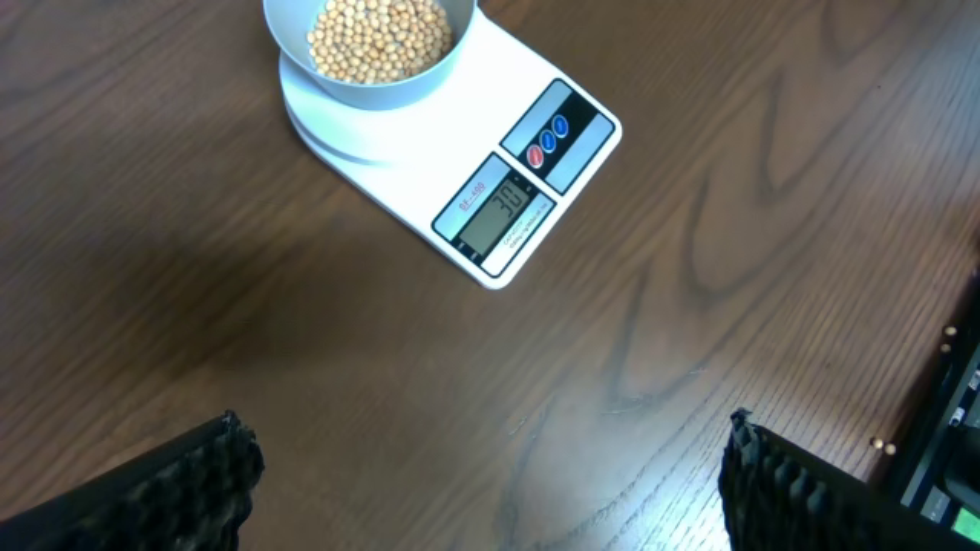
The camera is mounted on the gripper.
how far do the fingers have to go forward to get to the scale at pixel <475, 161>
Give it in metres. 0.259 metres
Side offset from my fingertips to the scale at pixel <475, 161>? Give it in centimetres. Left: 1.2 centimetres
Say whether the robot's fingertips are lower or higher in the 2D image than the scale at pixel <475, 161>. Lower
